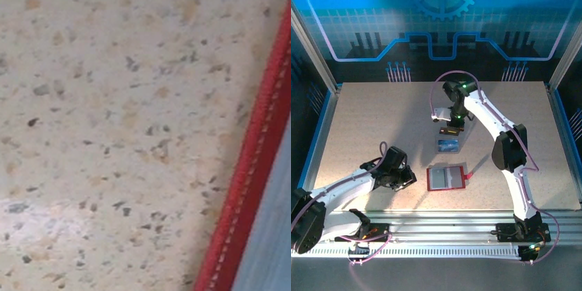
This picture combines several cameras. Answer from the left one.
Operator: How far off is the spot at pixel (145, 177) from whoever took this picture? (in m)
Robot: ~0.136 meters
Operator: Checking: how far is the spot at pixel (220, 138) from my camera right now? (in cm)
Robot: ~14.5 centimeters
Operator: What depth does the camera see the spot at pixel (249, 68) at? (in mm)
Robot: ~142 millimeters
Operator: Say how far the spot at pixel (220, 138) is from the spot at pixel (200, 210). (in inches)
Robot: ~0.8 inches
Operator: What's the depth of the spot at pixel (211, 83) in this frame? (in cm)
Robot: ~13.6 centimeters
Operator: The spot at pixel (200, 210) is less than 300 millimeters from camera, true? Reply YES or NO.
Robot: YES
